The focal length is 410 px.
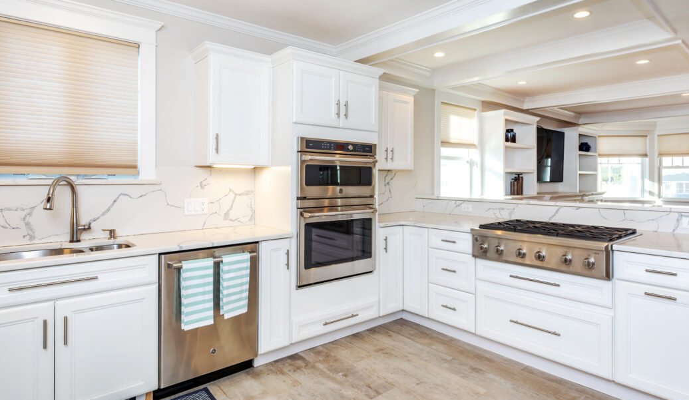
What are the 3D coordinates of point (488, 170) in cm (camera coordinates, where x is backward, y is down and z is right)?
(-518, -38, 185)

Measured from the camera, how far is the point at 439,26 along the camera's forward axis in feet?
9.76

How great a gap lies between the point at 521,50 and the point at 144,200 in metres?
3.49

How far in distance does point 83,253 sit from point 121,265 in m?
0.20

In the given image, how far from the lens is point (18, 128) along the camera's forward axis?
2.47m

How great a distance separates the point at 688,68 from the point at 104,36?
18.2ft

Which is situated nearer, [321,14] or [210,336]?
[210,336]

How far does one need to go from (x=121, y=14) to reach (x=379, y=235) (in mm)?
2433

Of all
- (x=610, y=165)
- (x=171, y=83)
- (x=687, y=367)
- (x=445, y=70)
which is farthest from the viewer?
(x=610, y=165)

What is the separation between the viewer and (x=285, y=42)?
3.55 m

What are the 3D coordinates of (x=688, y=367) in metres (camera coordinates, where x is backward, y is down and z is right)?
(-2.04, 0.86, 1.77)

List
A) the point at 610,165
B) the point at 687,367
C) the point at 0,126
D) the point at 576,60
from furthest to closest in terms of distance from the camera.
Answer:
the point at 610,165, the point at 576,60, the point at 0,126, the point at 687,367

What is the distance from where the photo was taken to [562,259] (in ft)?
8.24

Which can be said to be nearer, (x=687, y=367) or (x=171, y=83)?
(x=687, y=367)

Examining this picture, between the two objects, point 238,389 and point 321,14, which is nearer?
point 238,389

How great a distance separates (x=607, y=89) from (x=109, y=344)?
6.01m

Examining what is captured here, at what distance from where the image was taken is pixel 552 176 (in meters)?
6.52

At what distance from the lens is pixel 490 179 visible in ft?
17.0

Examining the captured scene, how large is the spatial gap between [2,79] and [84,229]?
95cm

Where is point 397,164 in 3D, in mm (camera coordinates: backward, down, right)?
(-4002, -345, 520)

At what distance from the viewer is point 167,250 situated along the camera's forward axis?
2388 mm

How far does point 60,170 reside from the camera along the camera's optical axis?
257 centimetres

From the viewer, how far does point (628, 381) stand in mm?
2250
